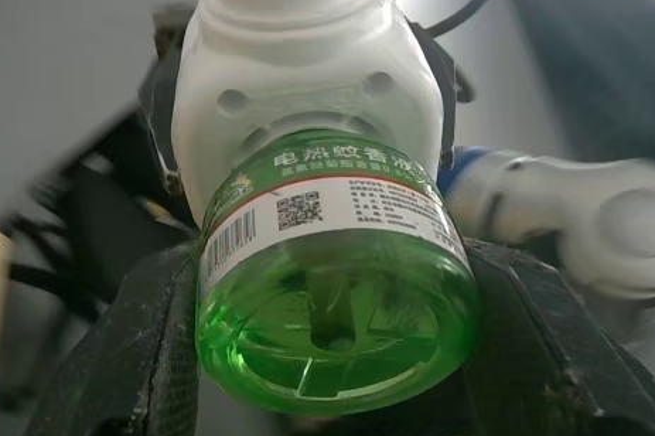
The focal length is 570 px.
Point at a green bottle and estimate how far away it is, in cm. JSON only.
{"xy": [337, 290], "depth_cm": 7.7}
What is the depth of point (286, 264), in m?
0.074
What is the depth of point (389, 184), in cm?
8.4
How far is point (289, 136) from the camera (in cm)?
9.6
